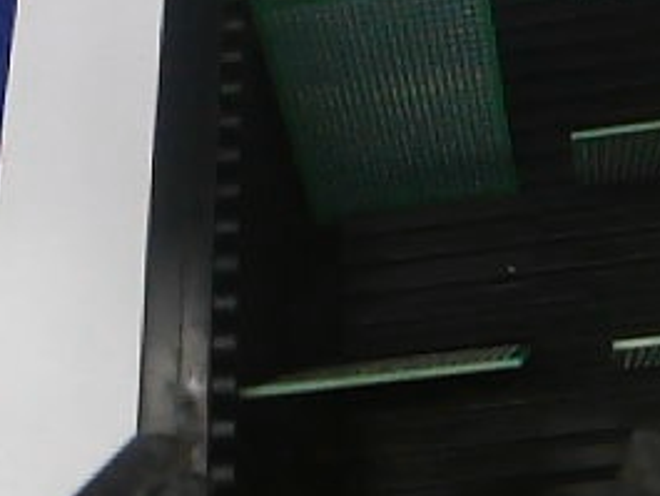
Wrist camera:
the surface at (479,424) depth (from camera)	311 mm
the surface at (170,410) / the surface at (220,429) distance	12 mm
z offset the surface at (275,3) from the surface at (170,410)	55 mm
